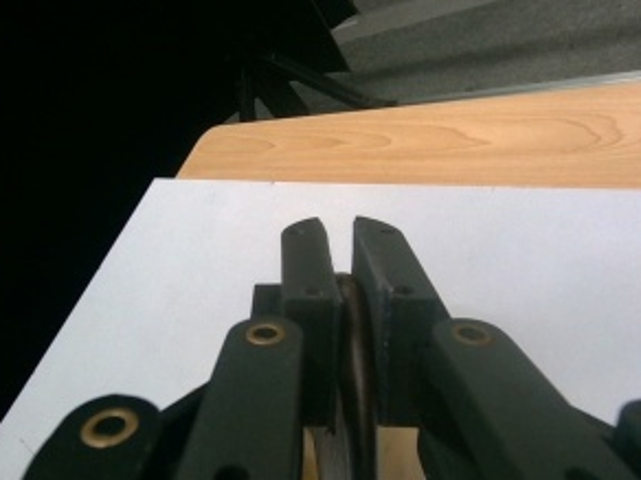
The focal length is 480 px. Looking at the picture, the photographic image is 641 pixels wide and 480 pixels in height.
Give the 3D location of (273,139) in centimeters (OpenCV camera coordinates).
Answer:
(-5.2, -10.9, 51.4)

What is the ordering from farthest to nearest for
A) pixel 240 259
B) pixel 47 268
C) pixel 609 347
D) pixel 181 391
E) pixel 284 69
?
pixel 284 69 → pixel 47 268 → pixel 240 259 → pixel 181 391 → pixel 609 347

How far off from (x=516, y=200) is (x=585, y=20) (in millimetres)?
1225

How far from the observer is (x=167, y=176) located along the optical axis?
1.304m

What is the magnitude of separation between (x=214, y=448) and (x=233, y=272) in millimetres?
352

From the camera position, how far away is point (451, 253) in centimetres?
29.8

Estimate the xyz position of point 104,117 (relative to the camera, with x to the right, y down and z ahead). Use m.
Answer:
(-0.534, -0.304, 1.141)

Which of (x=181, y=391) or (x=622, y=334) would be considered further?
(x=181, y=391)

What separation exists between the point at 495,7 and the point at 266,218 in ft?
4.518

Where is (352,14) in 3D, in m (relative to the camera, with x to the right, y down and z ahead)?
(0.124, -0.894, 1.883)

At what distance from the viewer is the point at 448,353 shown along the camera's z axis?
0.068 m

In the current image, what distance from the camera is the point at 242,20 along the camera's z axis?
4.540ft

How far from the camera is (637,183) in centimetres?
28.3

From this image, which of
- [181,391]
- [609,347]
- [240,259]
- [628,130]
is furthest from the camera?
[240,259]

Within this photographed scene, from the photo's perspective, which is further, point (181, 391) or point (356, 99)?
point (356, 99)

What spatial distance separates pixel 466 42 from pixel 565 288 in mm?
1380

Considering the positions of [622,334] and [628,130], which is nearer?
[622,334]

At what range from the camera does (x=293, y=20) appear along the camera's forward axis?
1.335 metres

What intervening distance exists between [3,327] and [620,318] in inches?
44.75

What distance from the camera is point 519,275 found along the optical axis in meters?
0.268

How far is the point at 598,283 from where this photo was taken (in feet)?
0.804

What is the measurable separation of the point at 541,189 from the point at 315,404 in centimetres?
25.3

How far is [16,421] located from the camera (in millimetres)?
442
